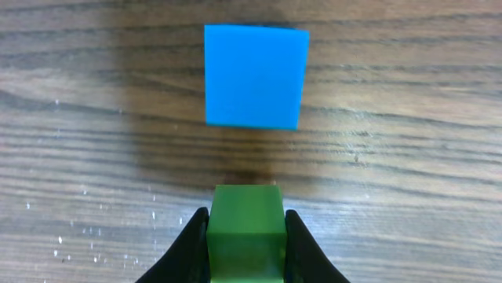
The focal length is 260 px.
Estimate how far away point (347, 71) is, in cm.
9.1
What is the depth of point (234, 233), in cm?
7.8
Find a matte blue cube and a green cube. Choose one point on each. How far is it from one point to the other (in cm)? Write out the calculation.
Matte blue cube: pixel (255, 55), depth: about 6.7 cm
Green cube: pixel (246, 228), depth: about 8.0 cm
Difference across the image: about 4.9 cm
Depth difference = 8.0 - 6.7 = 1.3 cm
Distance = sqrt(difference across the image^2 + depth difference^2) = sqrt(4.9^2 + 1.3^2) = 5.1 cm
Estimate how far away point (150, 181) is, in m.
0.113
